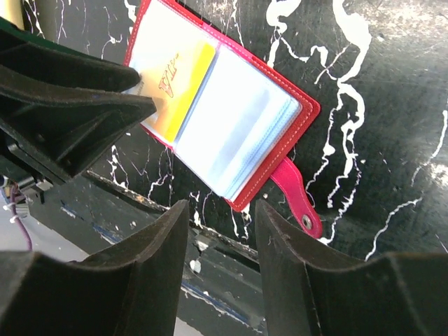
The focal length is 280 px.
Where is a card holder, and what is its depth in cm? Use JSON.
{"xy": [234, 117], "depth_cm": 19.6}
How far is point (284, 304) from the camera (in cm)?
8.1
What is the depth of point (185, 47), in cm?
20.1
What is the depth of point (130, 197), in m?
0.31
